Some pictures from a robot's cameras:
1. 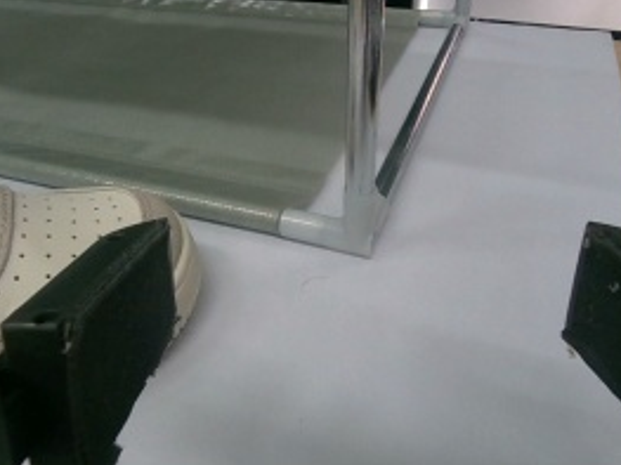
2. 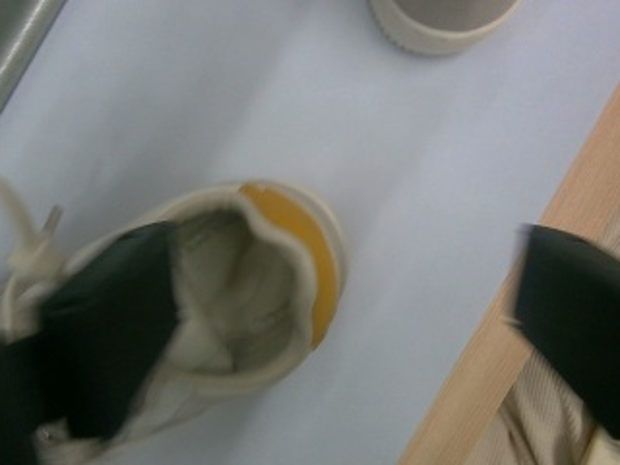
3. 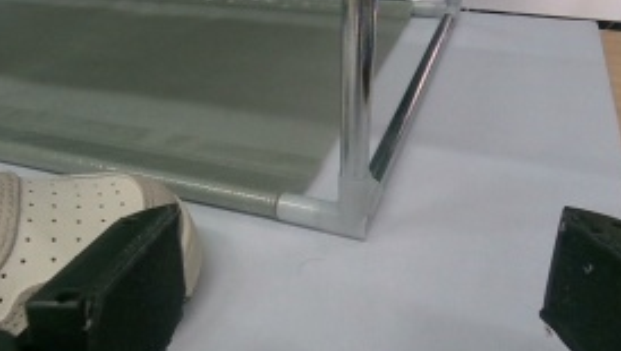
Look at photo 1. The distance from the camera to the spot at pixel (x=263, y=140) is 251 mm.
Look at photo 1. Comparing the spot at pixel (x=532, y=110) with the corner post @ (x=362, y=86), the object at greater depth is the spot at pixel (x=532, y=110).
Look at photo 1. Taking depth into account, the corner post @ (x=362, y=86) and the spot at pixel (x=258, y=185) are 83 mm apart.
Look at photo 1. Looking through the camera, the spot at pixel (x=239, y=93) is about 294 mm away.
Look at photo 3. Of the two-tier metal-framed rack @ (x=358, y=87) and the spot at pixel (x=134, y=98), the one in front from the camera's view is the two-tier metal-framed rack @ (x=358, y=87).
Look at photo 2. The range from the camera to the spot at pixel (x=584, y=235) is 205 mm.
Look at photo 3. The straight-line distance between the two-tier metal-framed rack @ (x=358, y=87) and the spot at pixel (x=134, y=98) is 177 mm.
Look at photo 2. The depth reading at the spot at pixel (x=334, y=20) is 176 mm.
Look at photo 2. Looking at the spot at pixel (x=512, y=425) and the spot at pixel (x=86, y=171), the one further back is the spot at pixel (x=512, y=425).
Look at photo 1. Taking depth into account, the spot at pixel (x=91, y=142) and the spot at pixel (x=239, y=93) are 86 mm apart.
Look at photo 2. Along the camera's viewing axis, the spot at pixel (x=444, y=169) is 180 mm out.
